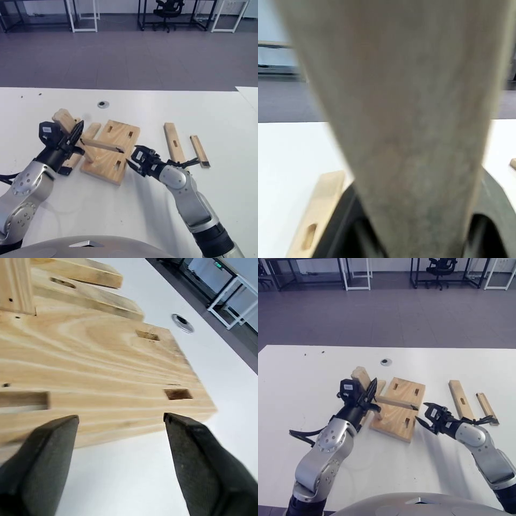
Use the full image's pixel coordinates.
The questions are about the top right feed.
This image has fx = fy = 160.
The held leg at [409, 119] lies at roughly four centimetres from the camera.
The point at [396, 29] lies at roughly four centimetres from the camera.
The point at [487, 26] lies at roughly three centimetres from the camera.
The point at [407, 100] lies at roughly four centimetres from the camera.
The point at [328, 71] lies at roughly four centimetres from the camera.
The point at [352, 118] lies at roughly five centimetres from the camera.
